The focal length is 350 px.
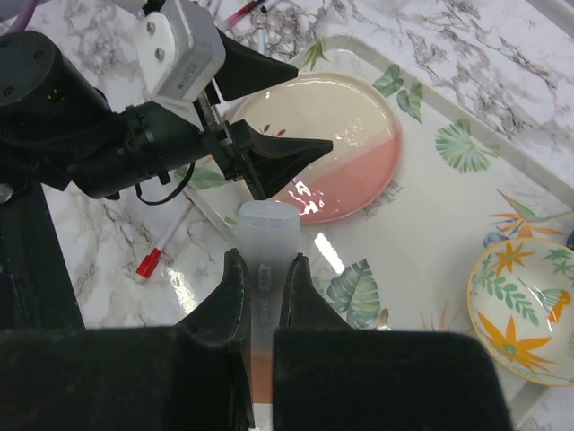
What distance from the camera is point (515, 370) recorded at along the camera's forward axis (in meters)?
0.280

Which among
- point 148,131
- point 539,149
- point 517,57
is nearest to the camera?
point 148,131

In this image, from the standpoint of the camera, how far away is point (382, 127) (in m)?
0.415

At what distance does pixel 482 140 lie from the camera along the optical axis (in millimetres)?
409

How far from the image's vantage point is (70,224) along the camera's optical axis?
1.423 feet

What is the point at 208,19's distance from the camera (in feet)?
0.646

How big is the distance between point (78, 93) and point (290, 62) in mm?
314

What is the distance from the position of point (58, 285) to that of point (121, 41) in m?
0.375

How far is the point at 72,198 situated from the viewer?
0.446 m

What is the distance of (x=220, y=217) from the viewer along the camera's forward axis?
41.1 cm

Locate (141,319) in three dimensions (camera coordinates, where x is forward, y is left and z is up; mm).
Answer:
(383, 162, -111)

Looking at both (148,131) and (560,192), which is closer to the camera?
(148,131)

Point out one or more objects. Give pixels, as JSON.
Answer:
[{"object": "orange barrel", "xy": [260, 377]}, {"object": "frosted clear cap", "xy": [268, 232]}]

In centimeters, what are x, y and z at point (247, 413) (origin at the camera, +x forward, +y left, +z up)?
(6.9, 0.8, -3.9)

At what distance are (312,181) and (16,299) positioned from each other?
1.211ft

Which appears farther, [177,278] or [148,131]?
[177,278]

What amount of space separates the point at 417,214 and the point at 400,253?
5.0cm

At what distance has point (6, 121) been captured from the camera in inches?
7.65
